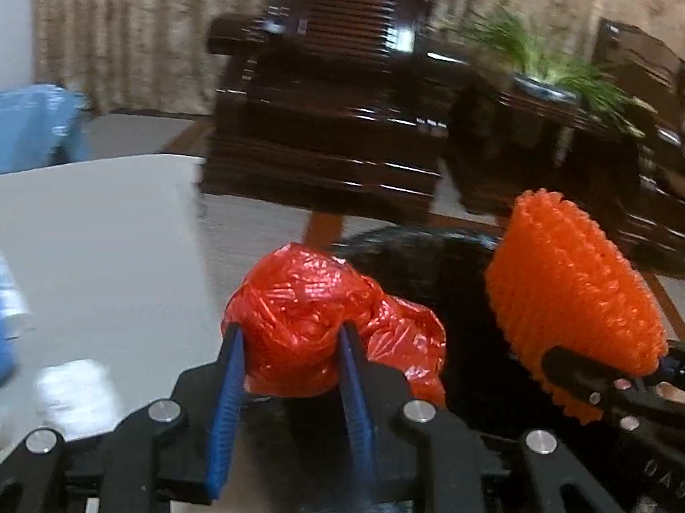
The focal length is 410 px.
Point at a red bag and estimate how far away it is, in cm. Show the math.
Location: (294, 300)
Endpoints: (331, 388), (339, 259)
Apparent size = √((339 - 331)² + (388 - 259)²) = 129 px
Physical size ≈ 4.3 cm
Distance from the camera = focal length × physical size / apparent size = 410 × 4.3 / 129 = 13.7 cm
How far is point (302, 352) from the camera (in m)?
0.116
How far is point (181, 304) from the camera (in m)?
0.322
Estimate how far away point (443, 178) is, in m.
1.759
